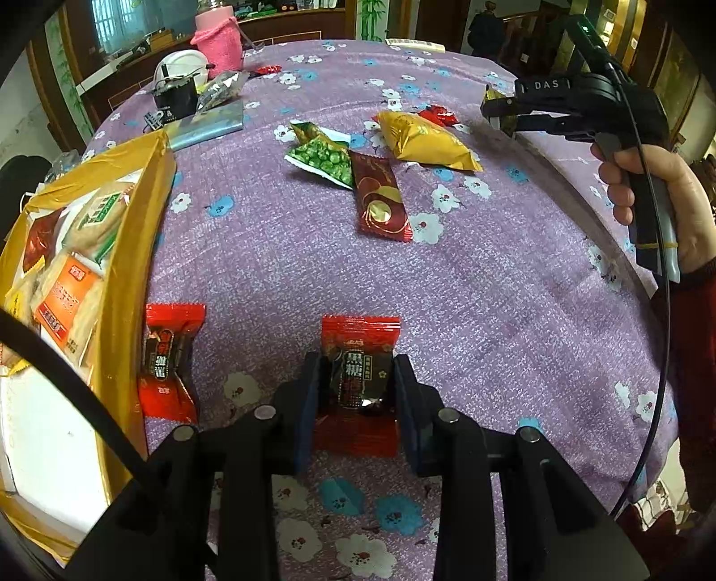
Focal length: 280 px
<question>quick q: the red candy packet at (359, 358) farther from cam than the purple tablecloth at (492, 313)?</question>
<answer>No</answer>
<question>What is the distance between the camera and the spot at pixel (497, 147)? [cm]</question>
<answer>Somewhere near 23.0 centimeters.</answer>
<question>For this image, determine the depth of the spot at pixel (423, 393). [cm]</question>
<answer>I'd estimate 9.1 centimeters.</answer>
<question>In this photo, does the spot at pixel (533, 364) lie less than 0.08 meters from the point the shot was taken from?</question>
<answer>No</answer>
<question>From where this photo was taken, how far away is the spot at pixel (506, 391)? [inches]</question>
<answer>I'd say 4.6 inches.</answer>
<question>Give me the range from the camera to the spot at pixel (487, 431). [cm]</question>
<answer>It's 7.2 centimeters away.</answer>
